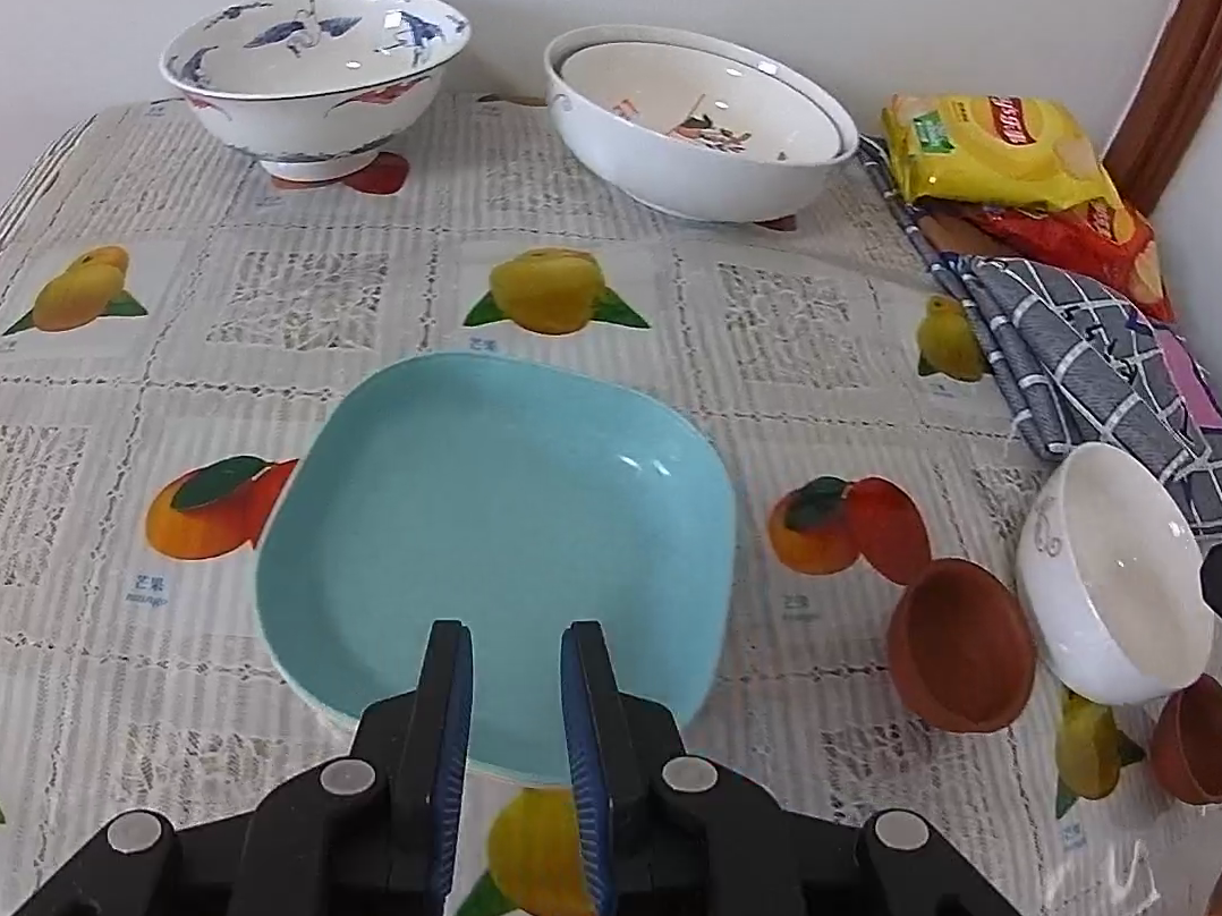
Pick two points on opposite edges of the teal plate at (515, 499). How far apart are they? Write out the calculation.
Real span ≈ 14.5 cm
Edge pixels: (289, 487), (723, 636)
Apparent span = √((723 - 289)² + (636 - 487)²) = 459 px
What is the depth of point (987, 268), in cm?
33.8
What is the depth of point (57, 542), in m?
0.235
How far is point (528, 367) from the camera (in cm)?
25.6
